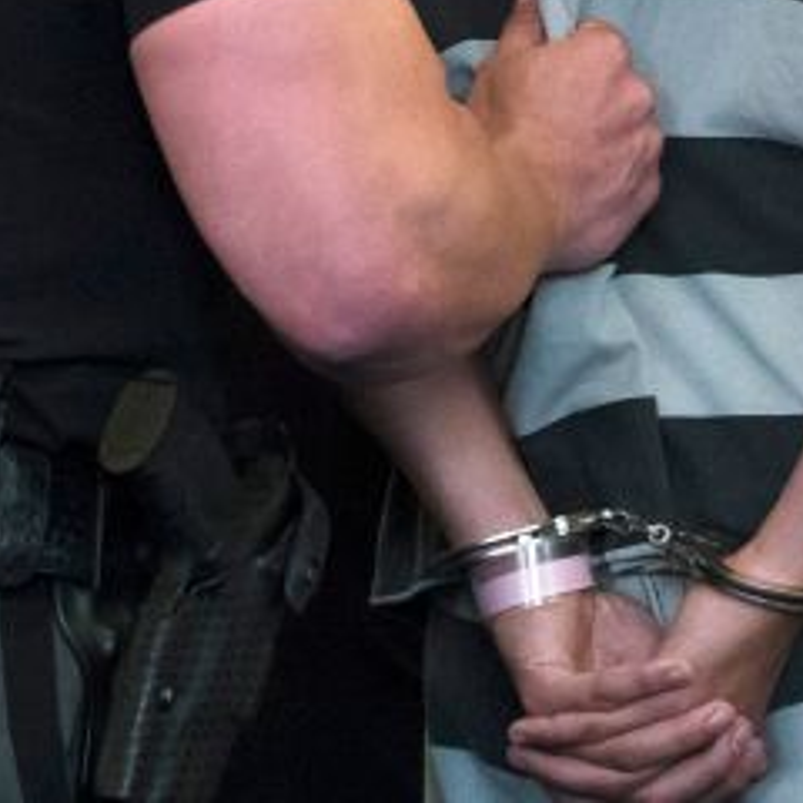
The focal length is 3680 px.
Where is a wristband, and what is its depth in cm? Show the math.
Location: (530, 583)
Endpoints: (476, 600), (590, 567)
Span in pixels = √((590 − 476)² + (600 − 567)²) = 119 px
Physical span ≈ 5.5 cm
Distance from the camera = focal length × physical span ÷ span in pixels = 3680 × 5.5 ÷ 119 = 170.1 cm
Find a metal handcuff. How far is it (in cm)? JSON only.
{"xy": [657, 550], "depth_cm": 170.3}
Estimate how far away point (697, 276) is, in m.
1.704
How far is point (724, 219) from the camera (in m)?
1.706
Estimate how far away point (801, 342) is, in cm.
168.1
